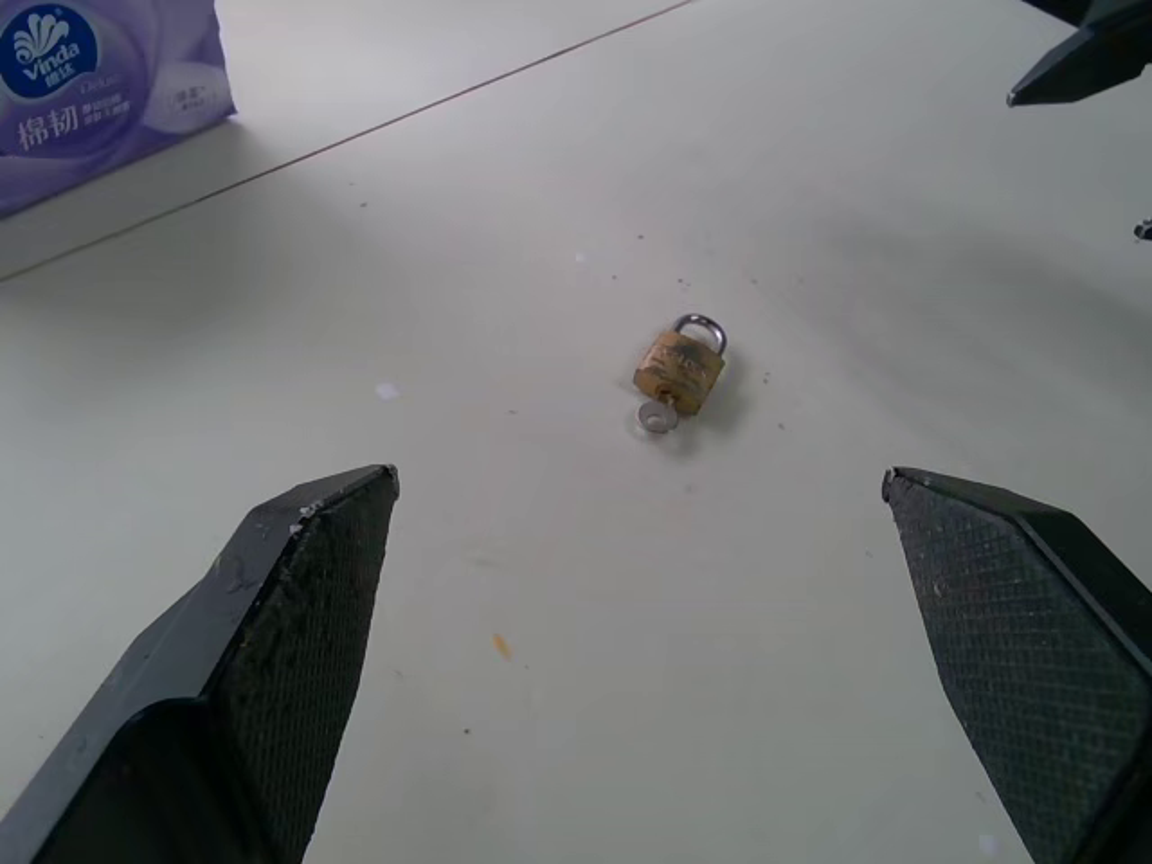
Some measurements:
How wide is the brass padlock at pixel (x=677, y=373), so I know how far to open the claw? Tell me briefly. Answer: It measures about 24 millimeters.
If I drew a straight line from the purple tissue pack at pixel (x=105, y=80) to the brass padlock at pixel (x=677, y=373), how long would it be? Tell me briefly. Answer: roughly 216 millimeters
